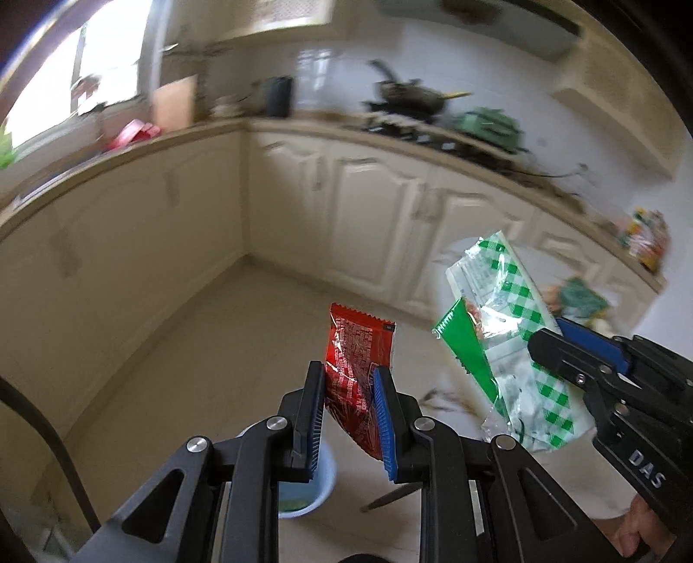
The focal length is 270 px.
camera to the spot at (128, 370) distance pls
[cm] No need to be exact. Looks like 83 cm.
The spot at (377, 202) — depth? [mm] The depth is 1095 mm.
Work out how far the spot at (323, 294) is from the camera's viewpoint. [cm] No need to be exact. The camera is 138 cm from the spot at (323, 294).
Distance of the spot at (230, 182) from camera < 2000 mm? yes
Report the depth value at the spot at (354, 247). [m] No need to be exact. It's 1.28 m away.
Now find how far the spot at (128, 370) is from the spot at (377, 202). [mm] Roughly 1265 mm in a straight line.
